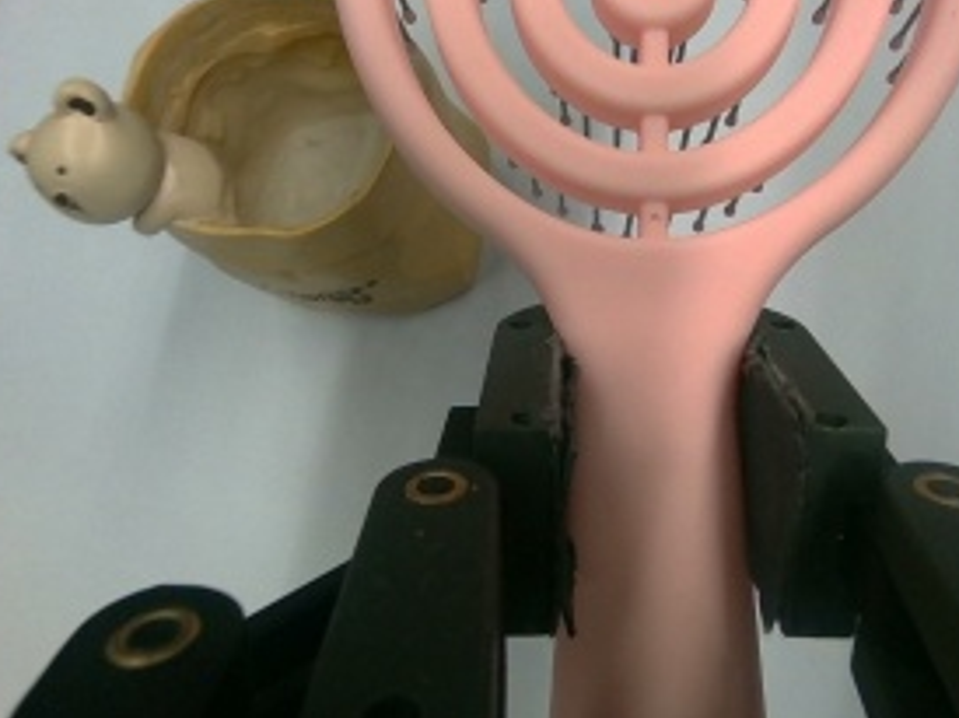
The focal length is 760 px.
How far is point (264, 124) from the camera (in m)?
0.229
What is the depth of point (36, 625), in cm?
24.5
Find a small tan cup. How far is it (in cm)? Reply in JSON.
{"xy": [334, 236], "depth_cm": 17.2}
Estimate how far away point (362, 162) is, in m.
0.240
